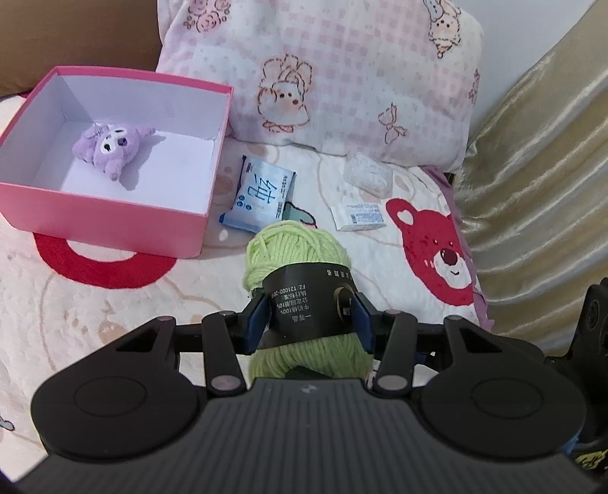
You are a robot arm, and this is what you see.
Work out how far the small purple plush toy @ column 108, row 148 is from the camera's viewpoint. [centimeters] Depth: 29.5 cm.
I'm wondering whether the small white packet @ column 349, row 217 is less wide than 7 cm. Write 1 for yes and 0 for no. 1
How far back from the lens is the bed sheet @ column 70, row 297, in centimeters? It's roughly 22.9 cm from the lens.
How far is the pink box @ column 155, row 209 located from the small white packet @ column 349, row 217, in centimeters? They're about 28.6 cm apart.
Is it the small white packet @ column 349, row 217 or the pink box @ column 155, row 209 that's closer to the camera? That would be the pink box.
